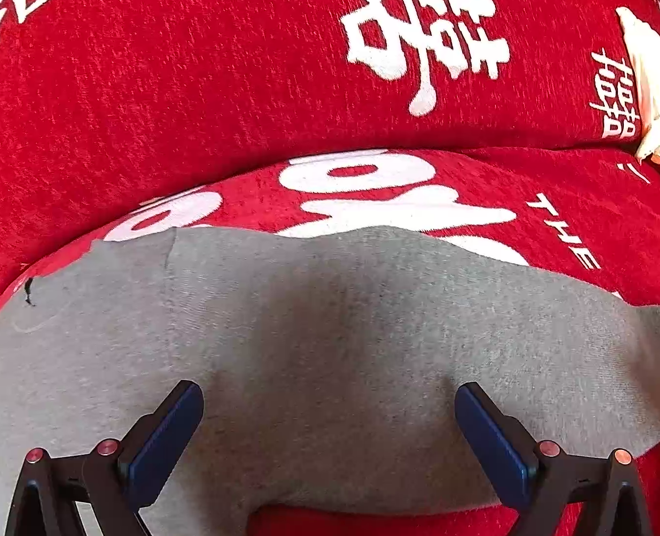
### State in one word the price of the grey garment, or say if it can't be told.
Unknown

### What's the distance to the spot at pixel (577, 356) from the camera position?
The camera is 11.6 centimetres from the spot at pixel (577, 356).

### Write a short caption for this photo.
Grey garment on red patterned fabric

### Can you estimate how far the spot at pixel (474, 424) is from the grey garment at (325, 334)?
It comes to 7.6 centimetres.

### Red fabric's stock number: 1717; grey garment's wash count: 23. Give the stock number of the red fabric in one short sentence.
The red fabric's stock number is 1717.

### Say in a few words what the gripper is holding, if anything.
Nothing, its jaws are open

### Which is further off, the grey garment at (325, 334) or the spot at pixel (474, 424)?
The more distant is the grey garment at (325, 334).

